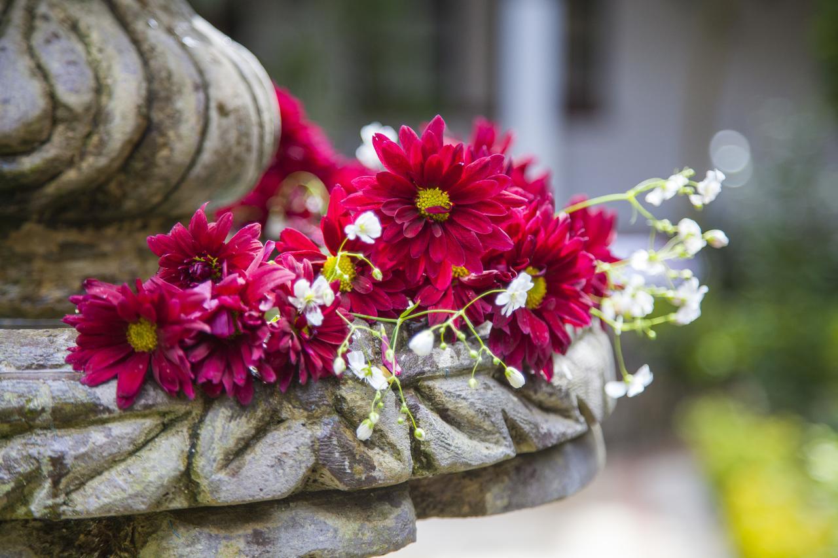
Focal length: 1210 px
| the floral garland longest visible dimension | 245 millimetres |
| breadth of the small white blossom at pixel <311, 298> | 18 millimetres |
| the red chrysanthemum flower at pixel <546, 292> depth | 475 millimetres |
